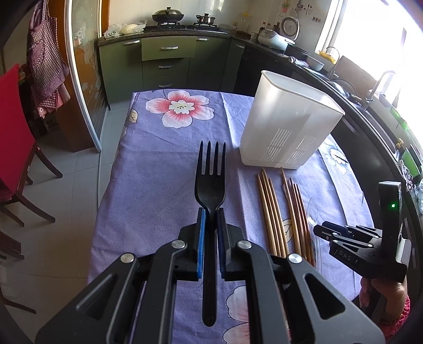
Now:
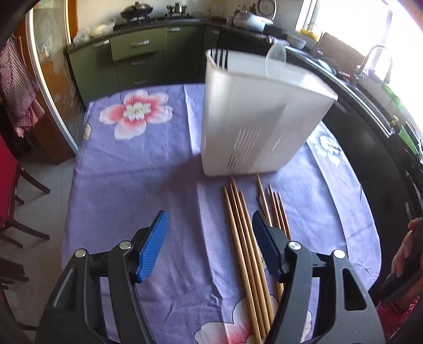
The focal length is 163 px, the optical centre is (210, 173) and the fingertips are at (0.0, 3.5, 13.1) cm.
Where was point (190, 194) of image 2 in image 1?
[232, 176]
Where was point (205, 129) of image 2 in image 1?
[252, 125]
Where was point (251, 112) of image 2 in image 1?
[288, 116]
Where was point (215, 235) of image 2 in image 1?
[251, 210]
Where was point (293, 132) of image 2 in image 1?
[312, 136]
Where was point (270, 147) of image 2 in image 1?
[295, 146]
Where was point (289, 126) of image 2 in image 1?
[310, 132]
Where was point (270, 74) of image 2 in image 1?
[300, 92]
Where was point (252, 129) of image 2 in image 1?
[286, 129]
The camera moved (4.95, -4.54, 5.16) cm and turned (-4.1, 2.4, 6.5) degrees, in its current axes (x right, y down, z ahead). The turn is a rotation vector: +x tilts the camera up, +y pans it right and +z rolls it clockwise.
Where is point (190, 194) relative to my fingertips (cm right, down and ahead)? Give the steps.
Same point in image 1: (232, 176)
Lens distortion: small
With the camera's turn undone = (232, 176) rotated by (4.1, -2.4, -6.5) degrees = (225, 162)
Shift in x = 225 - 190 = 35 px
Pixels from centre = 225 - 210 = 15 px
Depth = (focal length × move right - pixels from centre × move ahead) / shift = (163 × 4.95 - 15 × 5.16) / 35 = (806.85 - 77.4) / 35 = 729.45 / 35 = 20.8 cm
Right of the camera = (x - centre x) × depth / focal length = (190 - 210) × 20.8 / 163 = -2.6 cm
Down from the camera = (y - centre y) × depth / focal length = (194 - 173) × 20.8 / 163 = 2.7 cm
From the fingertips = (right, down, depth) - fingertips = (-2.6, 2.7, 20.8) - (0.0, 3.5, 13.1) = (-2.6, -0.8, 7.7) cm
Would the fingertips close on that exact spot? no
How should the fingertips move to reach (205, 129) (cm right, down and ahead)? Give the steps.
Same point in image 1: (252, 125)
Lens distortion: too large to triangulate
Estimated depth ≈ 16.9 cm
Right of the camera = (x - centre x) × depth / focal length = (205 - 210) × 16.9 / 163 = -0.5 cm
Down from the camera = (y - centre y) × depth / focal length = (129 - 173) × 16.9 / 163 = -4.6 cm
From the fingertips = (right, down, depth) - fingertips = (-0.5, -4.6, 16.9) - (0.0, 3.5, 13.1) = (-0.5, -8.1, 3.8) cm
Would the fingertips close on that exact spot? no
